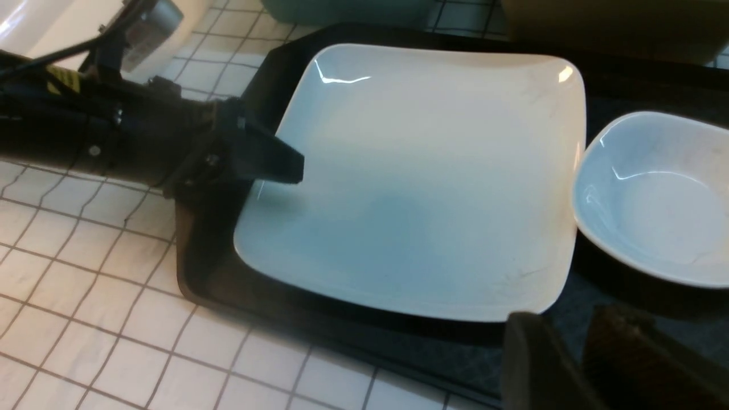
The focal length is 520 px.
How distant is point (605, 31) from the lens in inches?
16.81

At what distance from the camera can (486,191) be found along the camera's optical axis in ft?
1.318

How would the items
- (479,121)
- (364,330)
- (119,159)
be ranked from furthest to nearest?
1. (479,121)
2. (364,330)
3. (119,159)

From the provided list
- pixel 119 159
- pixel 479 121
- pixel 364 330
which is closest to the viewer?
pixel 119 159

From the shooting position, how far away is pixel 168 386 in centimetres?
36.4

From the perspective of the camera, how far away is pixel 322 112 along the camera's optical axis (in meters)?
0.462

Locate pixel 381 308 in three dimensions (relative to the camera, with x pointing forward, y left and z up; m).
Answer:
(0.358, -0.005, -0.065)

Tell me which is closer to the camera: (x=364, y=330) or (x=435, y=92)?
(x=364, y=330)

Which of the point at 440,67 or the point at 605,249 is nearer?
the point at 605,249

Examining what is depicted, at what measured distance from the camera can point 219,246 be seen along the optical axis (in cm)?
41.3

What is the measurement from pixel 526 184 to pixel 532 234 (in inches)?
1.70

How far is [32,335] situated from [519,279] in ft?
1.219

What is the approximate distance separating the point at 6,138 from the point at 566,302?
13.67 inches

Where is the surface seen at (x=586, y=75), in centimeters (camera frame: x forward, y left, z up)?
(44.8, -18.2, 12.0)

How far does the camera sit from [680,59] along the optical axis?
1.434 feet

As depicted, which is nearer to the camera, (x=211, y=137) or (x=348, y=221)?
(x=211, y=137)

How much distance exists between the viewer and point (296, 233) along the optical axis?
406 millimetres

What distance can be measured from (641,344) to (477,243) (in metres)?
0.290

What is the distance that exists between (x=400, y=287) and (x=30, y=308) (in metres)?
0.297

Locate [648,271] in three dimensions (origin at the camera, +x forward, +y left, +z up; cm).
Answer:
(32.4, -17.1, -3.6)

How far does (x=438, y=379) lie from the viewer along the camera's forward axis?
333 millimetres

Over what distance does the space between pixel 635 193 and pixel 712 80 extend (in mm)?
128

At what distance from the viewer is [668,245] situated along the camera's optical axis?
0.358m
